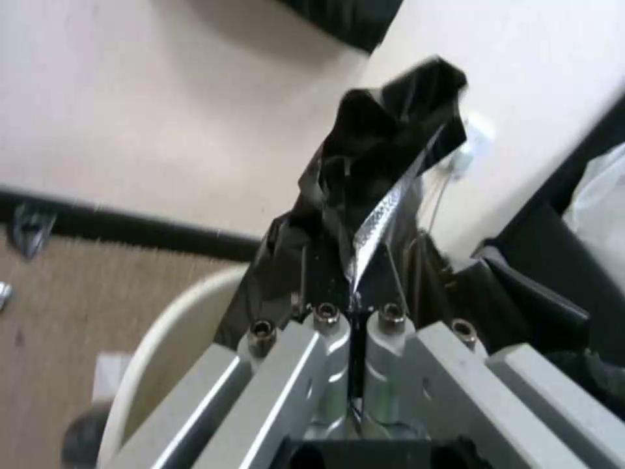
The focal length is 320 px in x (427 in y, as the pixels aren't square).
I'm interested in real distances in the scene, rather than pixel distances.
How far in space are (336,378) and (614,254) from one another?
870mm

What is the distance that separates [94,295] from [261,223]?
28.5 cm

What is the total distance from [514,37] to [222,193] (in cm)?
52.4

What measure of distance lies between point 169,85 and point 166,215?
190 millimetres

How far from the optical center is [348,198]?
13.3cm

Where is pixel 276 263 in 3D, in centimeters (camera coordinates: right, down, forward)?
(-1.5, 0.9, 13.7)

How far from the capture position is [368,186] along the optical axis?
0.136 meters

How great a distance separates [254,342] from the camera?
3.73 inches

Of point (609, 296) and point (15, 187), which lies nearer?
point (15, 187)

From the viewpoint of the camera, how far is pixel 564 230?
768 mm

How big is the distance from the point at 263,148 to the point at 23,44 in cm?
30.3

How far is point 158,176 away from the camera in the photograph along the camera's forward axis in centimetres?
50.0

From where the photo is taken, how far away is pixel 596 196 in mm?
710

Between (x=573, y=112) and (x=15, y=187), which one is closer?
(x=15, y=187)

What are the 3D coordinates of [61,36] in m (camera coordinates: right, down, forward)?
(-0.286, -0.169, 0.360)

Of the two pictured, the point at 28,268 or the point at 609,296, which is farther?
the point at 609,296

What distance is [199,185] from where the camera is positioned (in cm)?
53.1

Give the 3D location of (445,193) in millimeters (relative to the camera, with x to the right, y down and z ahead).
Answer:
(301, -69, 710)

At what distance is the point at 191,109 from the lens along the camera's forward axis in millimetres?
450

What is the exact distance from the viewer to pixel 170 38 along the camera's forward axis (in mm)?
389

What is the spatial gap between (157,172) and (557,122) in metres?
0.789
